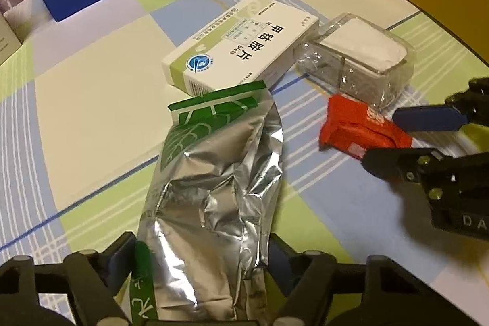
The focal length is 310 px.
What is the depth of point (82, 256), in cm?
9.7
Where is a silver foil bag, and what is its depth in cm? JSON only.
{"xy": [204, 228], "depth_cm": 12.9}
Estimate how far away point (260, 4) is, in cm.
23.3
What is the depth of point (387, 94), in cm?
17.4
